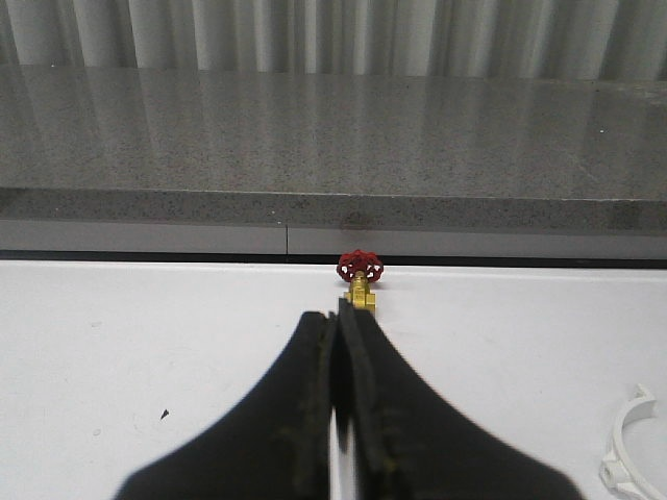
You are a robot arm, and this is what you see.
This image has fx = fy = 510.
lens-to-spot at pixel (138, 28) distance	42.7 inches
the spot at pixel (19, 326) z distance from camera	20.0 inches
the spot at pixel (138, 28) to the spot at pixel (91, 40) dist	4.4 inches
